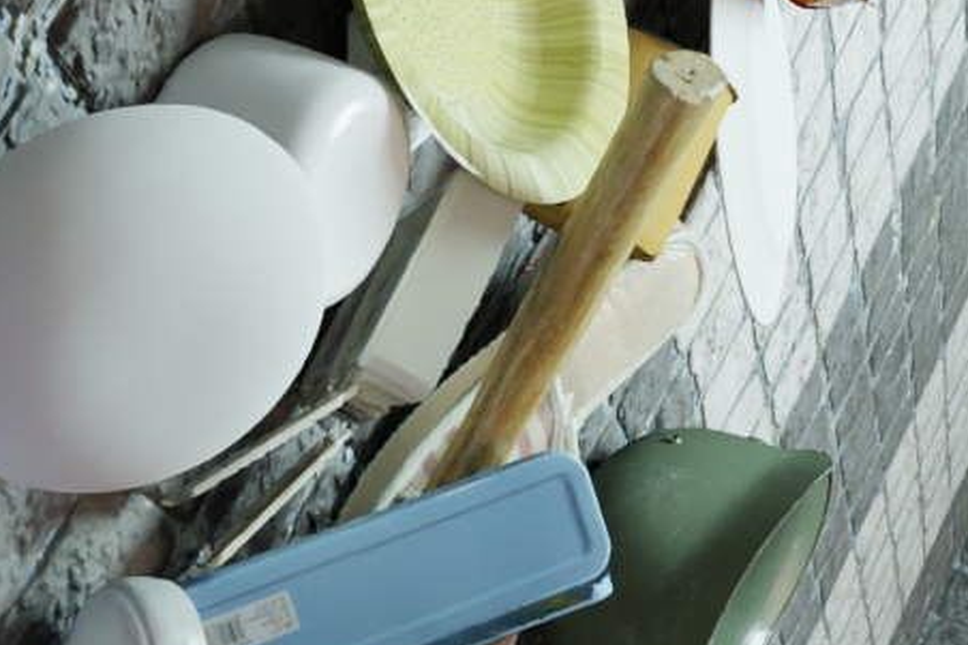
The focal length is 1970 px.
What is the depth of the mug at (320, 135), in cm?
72.9
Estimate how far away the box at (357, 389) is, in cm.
80.8
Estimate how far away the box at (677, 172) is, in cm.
108.9
